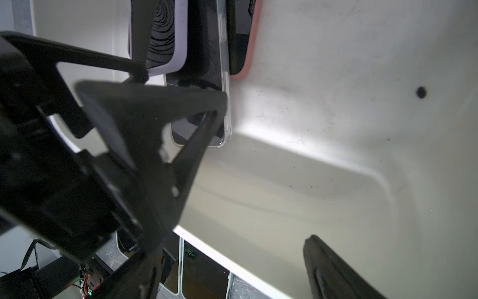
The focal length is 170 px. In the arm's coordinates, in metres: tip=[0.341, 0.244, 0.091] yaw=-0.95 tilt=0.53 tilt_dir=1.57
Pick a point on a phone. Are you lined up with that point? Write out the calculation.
Phone: at (213, 66)
Going straight down, the gripper lands at: (270, 190)
Gap right in the picture ≈ -0.054 m
Gap up in the picture ≈ 0.111 m
Picture right, in the arm's axes = (cos(yaw), sin(yaw)) = (cos(-0.95), sin(-0.95)) = (0.582, -0.813)
Picture up, in the arm's axes = (-sin(yaw), cos(yaw)) = (0.813, 0.582)
Move = gap right × picture right + gap up × picture up = -0.054 × (0.582, -0.813) + 0.111 × (0.813, 0.582) = (0.059, 0.109) m
Target = tip + move = (0.341, 0.244) + (0.059, 0.109) = (0.400, 0.353) m
Length of the move = √(0.059² + 0.109²) = 0.124 m
Lined up (within 0.02 m)? 0.124 ≥ 0.02, so no
